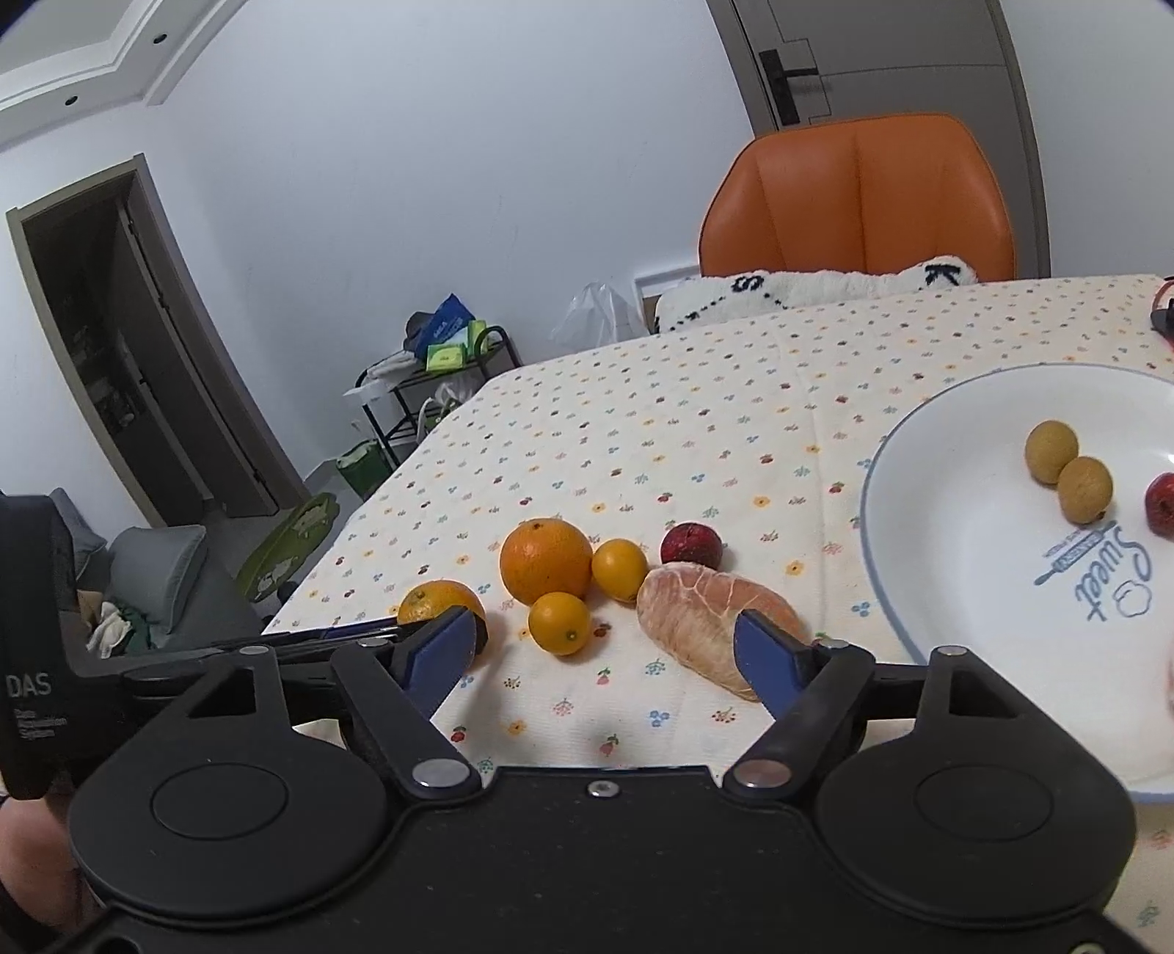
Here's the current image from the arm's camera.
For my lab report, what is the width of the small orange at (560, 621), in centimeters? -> roughly 2.5 cm
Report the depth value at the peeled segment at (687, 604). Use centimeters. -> roughly 19.5 cm
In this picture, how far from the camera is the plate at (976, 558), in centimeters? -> roughly 17.0 cm
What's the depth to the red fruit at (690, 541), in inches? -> roughly 8.6 in
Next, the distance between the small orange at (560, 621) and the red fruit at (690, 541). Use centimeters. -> roughly 6.1 cm
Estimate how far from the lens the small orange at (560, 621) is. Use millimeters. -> roughly 207 mm
